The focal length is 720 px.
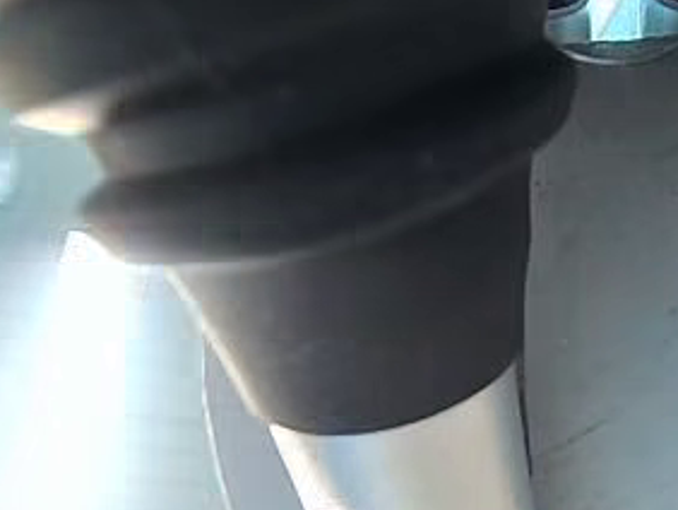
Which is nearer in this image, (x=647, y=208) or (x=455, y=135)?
(x=455, y=135)

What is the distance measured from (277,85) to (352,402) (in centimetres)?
2.8

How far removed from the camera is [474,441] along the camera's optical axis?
68mm

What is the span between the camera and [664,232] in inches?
2.90

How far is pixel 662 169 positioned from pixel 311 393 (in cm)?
4.4

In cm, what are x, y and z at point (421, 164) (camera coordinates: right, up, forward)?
(0.6, 0.7, 5.4)

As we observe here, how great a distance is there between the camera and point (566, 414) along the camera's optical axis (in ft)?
0.251

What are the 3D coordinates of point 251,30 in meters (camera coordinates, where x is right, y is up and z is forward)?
(-0.005, 0.014, 0.050)

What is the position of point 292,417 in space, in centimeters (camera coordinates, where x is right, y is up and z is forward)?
(-0.4, -1.5, 6.8)

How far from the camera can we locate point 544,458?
0.255ft

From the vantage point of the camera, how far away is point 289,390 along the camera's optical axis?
0.066 m

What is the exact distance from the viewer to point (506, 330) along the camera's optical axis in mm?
65

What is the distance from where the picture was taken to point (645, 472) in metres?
0.075

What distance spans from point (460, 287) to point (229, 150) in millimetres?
21

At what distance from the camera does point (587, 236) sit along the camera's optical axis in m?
0.076

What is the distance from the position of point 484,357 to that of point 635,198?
0.087 ft

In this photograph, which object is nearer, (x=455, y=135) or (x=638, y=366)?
(x=455, y=135)

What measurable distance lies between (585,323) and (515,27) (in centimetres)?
3.5

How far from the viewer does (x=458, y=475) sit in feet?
0.224

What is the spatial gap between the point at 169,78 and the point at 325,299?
0.064 feet
